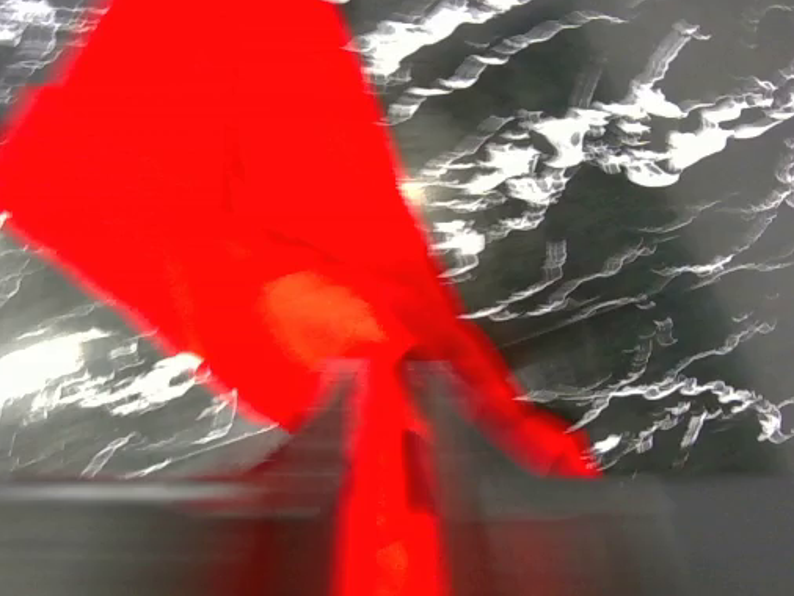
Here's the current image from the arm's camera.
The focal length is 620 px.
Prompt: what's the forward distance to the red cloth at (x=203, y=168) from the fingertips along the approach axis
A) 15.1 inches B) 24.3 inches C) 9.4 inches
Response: C

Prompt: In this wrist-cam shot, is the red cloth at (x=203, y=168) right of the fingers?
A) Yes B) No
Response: B

